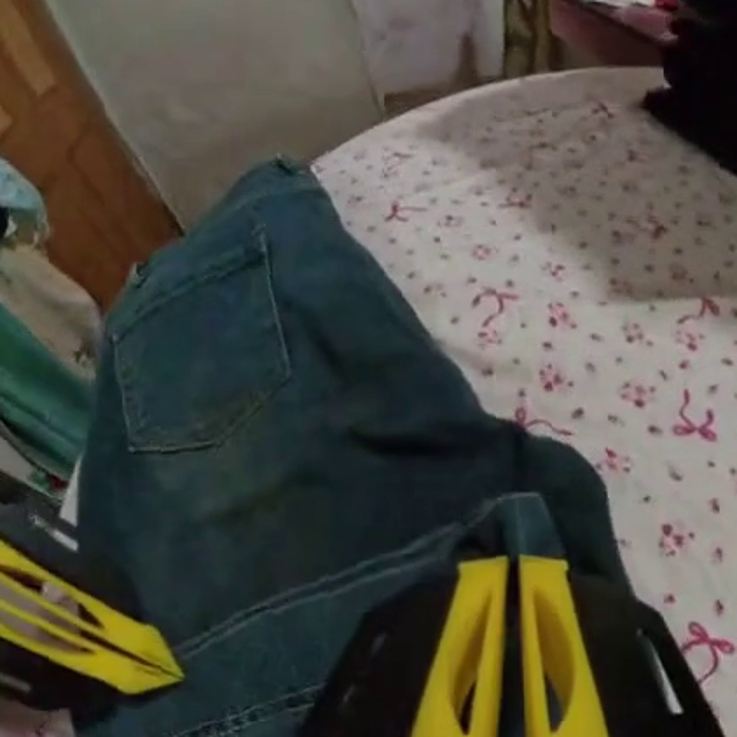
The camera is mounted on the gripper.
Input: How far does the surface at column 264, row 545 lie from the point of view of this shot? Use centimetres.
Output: 30.3 centimetres
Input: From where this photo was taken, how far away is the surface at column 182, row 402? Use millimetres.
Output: 396 millimetres
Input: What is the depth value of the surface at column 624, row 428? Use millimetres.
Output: 300 millimetres
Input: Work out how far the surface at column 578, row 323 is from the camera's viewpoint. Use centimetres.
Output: 36.8 centimetres
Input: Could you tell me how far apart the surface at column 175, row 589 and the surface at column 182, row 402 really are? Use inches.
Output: 5.9 inches
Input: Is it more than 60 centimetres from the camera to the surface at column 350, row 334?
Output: no
